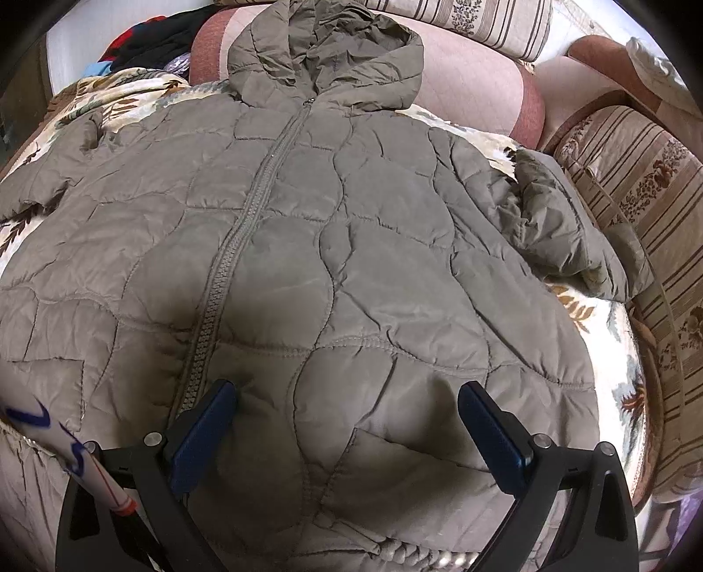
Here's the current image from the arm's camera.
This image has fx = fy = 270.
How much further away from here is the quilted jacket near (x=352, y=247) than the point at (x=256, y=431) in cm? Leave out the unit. 7.0
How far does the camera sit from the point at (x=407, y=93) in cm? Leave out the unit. 28.5
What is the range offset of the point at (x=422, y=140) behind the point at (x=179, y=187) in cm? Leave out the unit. 10.0
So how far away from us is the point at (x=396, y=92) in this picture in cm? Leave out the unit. 27.7
